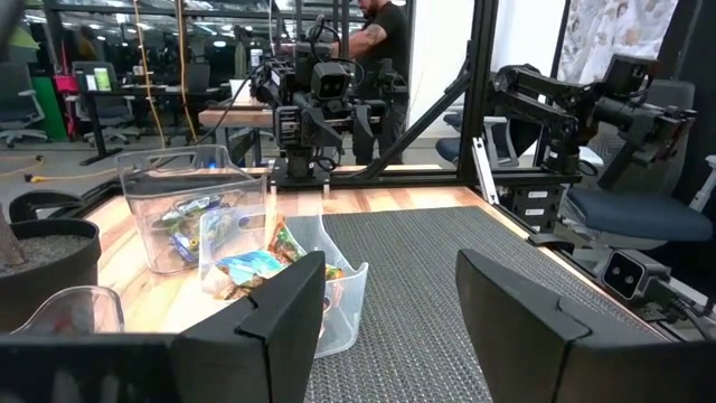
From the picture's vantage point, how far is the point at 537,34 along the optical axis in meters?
3.003

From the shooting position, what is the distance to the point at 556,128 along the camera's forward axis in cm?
82.5

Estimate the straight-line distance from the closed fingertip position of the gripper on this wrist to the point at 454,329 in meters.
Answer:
0.287

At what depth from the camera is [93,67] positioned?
130.97 inches

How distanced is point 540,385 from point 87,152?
4834 mm

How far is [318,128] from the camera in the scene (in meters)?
0.537

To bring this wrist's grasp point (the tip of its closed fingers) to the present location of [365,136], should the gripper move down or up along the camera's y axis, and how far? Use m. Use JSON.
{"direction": "up", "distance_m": 0.132}

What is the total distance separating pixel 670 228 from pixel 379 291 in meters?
1.763

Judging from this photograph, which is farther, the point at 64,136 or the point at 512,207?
the point at 64,136

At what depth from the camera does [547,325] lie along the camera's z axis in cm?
6.3

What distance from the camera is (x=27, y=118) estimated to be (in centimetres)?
367.7

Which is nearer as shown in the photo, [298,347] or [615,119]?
[298,347]

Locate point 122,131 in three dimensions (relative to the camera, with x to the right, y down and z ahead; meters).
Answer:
(-2.626, -0.810, 3.956)

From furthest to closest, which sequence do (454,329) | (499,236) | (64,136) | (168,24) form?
(64,136)
(168,24)
(499,236)
(454,329)

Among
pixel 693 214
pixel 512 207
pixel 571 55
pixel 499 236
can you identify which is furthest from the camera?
pixel 571 55

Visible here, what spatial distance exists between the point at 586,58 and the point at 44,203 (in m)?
2.958

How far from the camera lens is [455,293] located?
42.0 centimetres

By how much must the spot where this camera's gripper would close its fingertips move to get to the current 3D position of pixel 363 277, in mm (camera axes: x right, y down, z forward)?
(-8, 43, 203)

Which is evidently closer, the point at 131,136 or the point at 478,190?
the point at 478,190

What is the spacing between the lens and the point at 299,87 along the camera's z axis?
638mm

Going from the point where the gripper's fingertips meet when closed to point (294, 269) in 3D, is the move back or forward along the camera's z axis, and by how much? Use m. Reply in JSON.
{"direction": "back", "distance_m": 0.019}

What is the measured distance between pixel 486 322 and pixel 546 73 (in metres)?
3.349

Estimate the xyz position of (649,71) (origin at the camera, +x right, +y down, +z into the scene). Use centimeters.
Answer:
(55.8, -25.9, 69.2)

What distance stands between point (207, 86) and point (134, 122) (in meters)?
1.212

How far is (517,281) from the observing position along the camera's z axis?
8.1 cm

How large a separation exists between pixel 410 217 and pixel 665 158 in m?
0.497

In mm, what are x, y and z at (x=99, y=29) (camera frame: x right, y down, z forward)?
(-2547, -1706, 3485)
